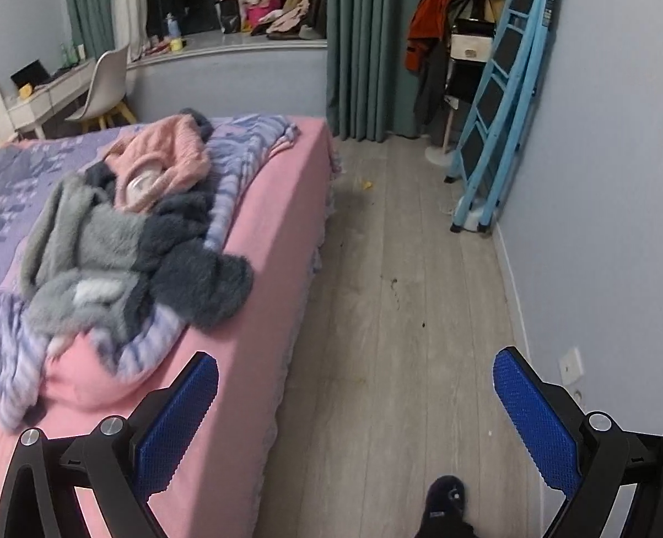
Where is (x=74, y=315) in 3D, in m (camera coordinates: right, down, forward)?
(-0.478, 0.089, 0.494)

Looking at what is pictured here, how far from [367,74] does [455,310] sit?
4.513 feet

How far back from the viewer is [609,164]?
1.948 ft

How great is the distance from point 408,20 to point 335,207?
1.129 m

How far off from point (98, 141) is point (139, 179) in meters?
0.886

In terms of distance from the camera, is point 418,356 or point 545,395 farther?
point 418,356

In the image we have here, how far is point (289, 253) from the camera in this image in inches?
35.84

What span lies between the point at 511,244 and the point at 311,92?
5.099 ft

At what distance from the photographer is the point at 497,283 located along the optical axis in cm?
126.7

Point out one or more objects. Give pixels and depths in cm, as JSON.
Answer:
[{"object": "small yellow scrap", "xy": [368, 184], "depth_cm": 170.4}, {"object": "folded blue ladder", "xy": [506, 75], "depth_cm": 98.2}, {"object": "floor", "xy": [392, 340], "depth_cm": 112.4}, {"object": "coat rack", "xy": [445, 9], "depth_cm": 113.2}, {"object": "bed", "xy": [259, 253], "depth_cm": 73.4}]

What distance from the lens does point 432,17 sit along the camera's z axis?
1191mm

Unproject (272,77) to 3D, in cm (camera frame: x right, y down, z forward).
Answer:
(-40.2, -123.6, 194.9)

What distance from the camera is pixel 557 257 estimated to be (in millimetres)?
868

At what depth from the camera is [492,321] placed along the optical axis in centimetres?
115.3

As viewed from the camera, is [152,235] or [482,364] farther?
[482,364]

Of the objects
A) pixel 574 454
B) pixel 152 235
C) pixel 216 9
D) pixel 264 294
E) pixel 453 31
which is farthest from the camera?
pixel 216 9

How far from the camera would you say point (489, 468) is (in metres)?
0.808

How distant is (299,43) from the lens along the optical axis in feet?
5.698
